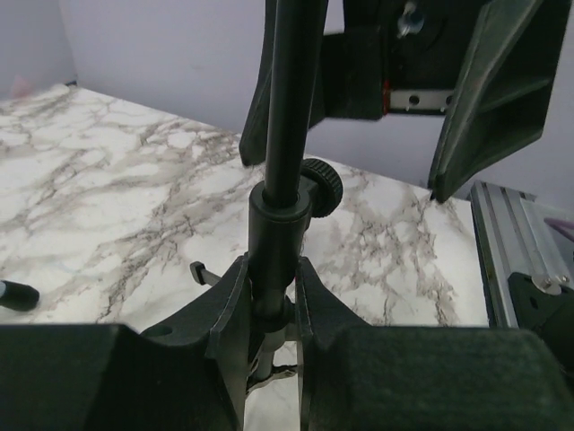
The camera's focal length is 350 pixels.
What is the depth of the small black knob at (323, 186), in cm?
12.7
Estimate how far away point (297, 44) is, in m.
0.07
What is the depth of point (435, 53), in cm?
17.8
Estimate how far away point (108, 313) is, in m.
0.28
